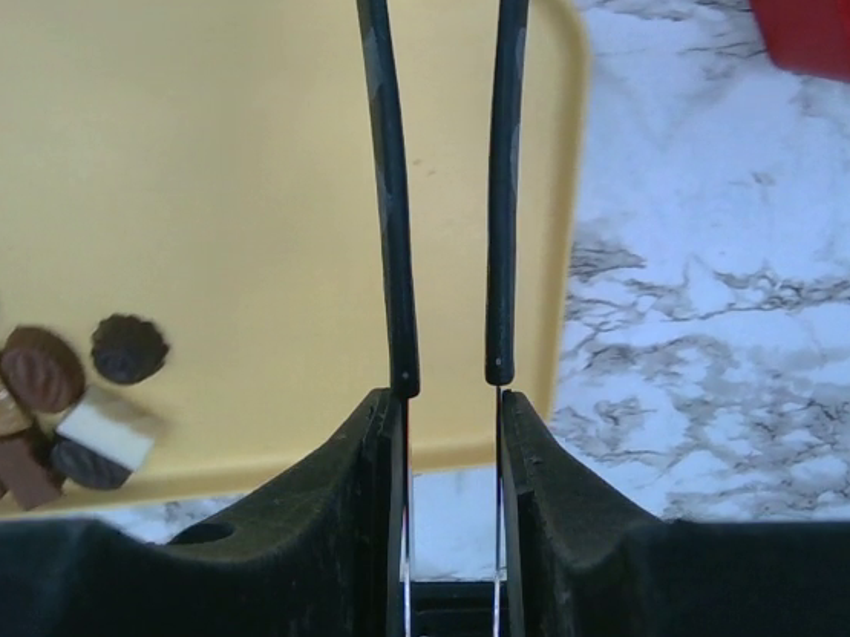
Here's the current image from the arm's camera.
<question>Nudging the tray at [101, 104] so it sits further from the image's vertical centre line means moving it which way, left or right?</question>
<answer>left</answer>
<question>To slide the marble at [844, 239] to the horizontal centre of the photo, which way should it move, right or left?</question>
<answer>left</answer>
